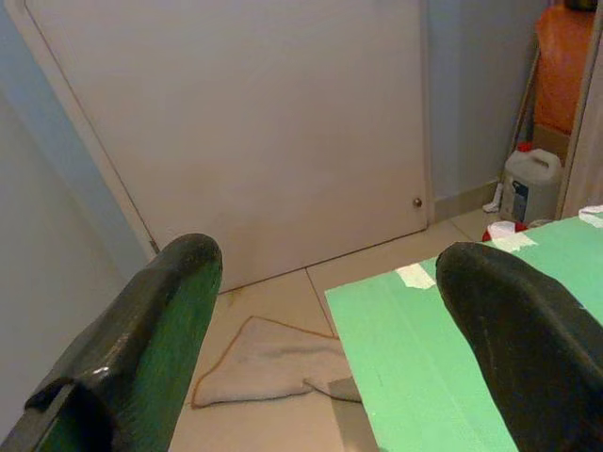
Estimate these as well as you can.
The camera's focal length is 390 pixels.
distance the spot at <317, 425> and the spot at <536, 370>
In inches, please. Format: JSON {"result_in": 33.6}
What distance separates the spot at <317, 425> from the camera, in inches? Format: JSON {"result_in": 32.3}
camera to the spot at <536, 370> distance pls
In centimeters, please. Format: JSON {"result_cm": 6.6}
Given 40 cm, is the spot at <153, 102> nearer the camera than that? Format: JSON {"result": false}
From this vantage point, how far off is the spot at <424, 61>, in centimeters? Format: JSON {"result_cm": 100.1}
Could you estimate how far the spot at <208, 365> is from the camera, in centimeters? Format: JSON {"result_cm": 98.1}
